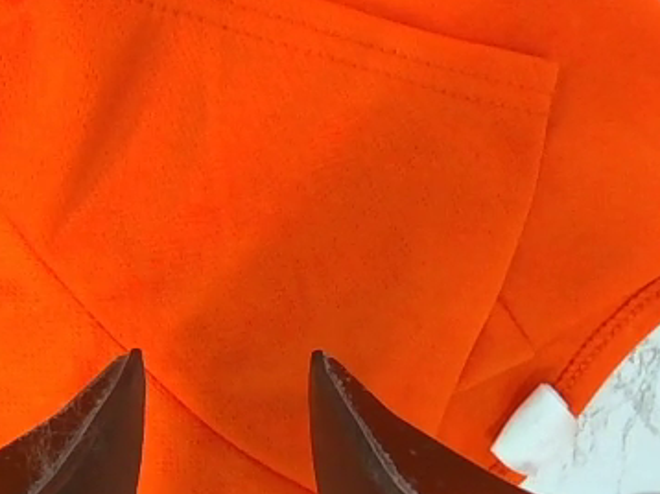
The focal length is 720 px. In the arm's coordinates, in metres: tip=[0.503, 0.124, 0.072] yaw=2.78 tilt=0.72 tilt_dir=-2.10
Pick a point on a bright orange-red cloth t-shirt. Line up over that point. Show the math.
Bright orange-red cloth t-shirt: at (13, 109)
Going straight down, the gripper lands at: (203, 331)
Error right in the image ≈ -0.045 m
Error up in the image ≈ 0.056 m
Image right, in the arm's axes = (cos(yaw), sin(yaw)) = (cos(2.78), sin(2.78)) = (-0.935, 0.354)
Image up, in the arm's axes = (-sin(yaw), cos(yaw)) = (-0.354, -0.935)
Move = error right × image right + error up × image up = -0.045 × (-0.935, 0.354) + 0.056 × (-0.354, -0.935) = (0.022, -0.068) m
New position = tip + move = (0.503, 0.124) + (0.022, -0.068) = (0.525, 0.056) m
Distance to move = √(0.022² + (-0.068)²) = 0.071 m
Lined up before the move (within 0.02 m)? 0.071 ≥ 0.02, so no
